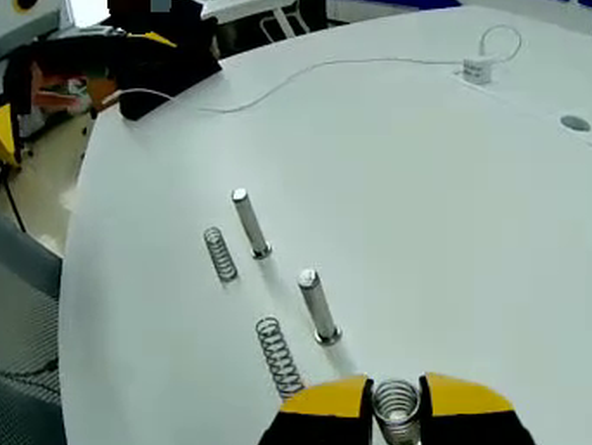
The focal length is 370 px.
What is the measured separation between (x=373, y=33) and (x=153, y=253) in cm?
68.8

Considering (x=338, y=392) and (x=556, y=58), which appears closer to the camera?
(x=338, y=392)

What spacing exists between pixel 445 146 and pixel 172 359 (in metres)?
0.318

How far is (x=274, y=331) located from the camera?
9.00 inches

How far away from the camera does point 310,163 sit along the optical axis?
37.0 centimetres

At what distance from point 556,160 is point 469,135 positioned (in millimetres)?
99

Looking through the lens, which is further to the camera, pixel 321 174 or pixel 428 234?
pixel 321 174

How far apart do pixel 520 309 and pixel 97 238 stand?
15.74 inches

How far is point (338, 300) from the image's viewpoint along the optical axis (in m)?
0.239

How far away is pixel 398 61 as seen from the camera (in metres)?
0.564

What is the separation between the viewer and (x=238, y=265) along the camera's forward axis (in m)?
0.284

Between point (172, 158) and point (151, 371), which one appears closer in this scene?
point (151, 371)

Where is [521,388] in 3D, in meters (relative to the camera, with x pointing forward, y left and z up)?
(0.158, -0.118, -0.096)

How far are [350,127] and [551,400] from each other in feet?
1.146

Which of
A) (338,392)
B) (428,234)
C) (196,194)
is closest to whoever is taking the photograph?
(338,392)

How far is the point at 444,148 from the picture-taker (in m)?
0.344

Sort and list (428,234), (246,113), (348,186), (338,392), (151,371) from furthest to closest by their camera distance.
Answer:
(246,113) > (348,186) > (428,234) > (151,371) > (338,392)

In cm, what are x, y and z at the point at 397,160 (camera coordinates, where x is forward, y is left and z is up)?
(34.2, -9.8, 6.1)

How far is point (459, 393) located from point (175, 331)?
21.6cm

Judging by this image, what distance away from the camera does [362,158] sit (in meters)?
0.358

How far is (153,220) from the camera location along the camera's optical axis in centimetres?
35.8

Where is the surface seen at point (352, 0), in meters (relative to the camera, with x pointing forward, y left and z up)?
(3.595, -0.501, 2.529)

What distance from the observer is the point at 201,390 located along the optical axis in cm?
21.0
